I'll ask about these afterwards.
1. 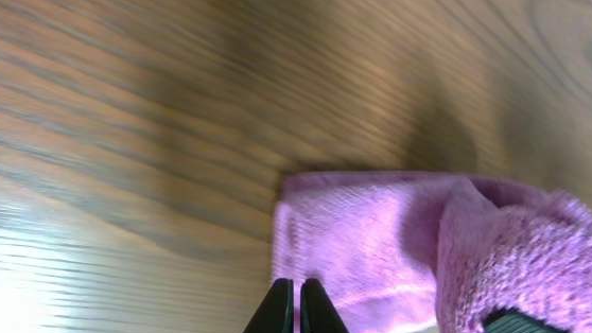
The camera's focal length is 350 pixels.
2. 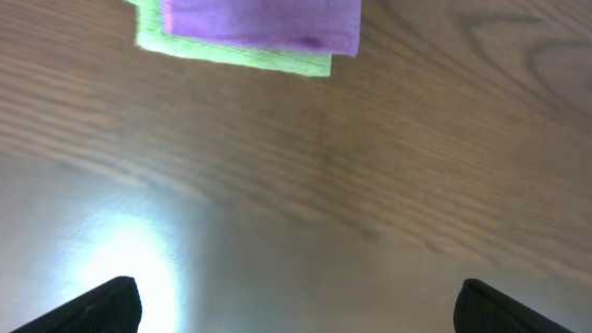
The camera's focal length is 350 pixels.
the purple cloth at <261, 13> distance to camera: 10 in
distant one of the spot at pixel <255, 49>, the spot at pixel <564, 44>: the spot at pixel <564, 44>
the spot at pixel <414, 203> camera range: 15 in
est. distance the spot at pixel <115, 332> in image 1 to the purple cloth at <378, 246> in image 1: 6 in
